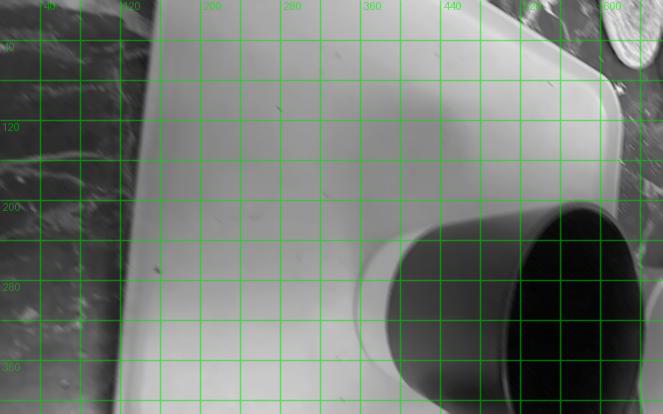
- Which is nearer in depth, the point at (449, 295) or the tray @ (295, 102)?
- The point at (449, 295).
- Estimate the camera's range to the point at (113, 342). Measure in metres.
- ~0.190 m.
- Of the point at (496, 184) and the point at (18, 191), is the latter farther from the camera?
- No.
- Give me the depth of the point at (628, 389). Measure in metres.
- ~0.173 m.
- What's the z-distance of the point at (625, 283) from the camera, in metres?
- ~0.182 m.
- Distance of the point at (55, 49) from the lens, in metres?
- ~0.185 m.
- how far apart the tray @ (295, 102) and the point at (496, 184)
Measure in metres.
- ~0.130 m.
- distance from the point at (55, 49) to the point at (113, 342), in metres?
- ~0.089 m.
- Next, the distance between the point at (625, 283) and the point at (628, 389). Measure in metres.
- ~0.040 m.
